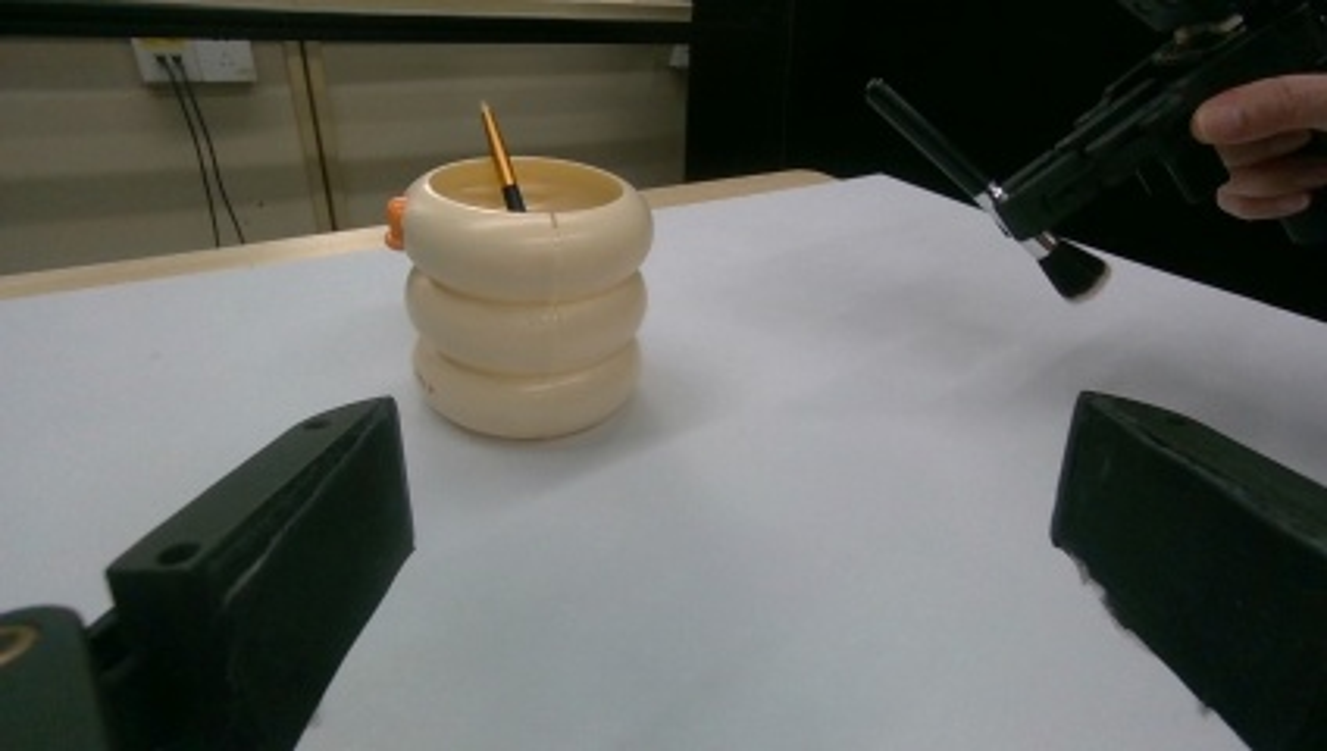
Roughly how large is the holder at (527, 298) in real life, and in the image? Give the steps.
Real size ≈ 12.7 cm
Edge pixels: (521, 158), (521, 436)
Size in pixels = 436 − 158 = 278 px
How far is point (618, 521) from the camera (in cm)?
25.7
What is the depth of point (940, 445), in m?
0.317
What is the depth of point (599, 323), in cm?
27.3
